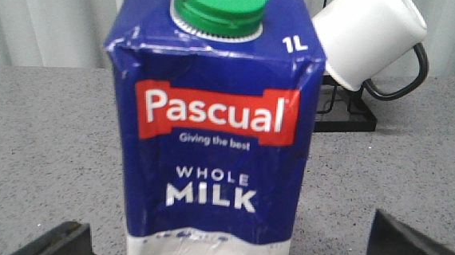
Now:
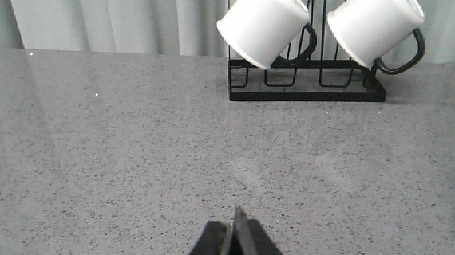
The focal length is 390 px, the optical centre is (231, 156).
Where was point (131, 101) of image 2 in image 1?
[49, 136]
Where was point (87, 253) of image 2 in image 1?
out of view
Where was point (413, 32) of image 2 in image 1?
[414, 47]
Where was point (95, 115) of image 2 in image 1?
out of view
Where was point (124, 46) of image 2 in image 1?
[53, 59]
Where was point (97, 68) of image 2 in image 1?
[15, 88]
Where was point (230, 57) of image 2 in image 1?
hidden
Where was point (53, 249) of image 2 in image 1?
out of view
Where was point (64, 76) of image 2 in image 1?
out of view
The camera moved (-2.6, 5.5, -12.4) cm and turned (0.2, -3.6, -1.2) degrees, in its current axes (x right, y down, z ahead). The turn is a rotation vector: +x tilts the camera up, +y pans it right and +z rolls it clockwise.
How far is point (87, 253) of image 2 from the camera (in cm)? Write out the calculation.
Match in image 1: out of view, so can't triangulate
Estimated depth ≈ 33.3 cm
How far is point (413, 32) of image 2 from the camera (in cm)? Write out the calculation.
Match in image 1: (414, 47)
Lens distortion: small
With the camera's turn undone = (414, 47) rotated by (-0.2, 3.6, 1.2) degrees = (447, 49)
Disparity in x = 447 − 413 = 34 px
Pixels from centre = 447 − 231 = 216 px
Depth = (focal length × move right − pixels from centre × move ahead) / disparity = (390 × (-2.6) − 216 × (-12.4)) / 34 = (-1014 − (-2678.4)) / 34 = 1664.4 / 34 = 49.0 cm
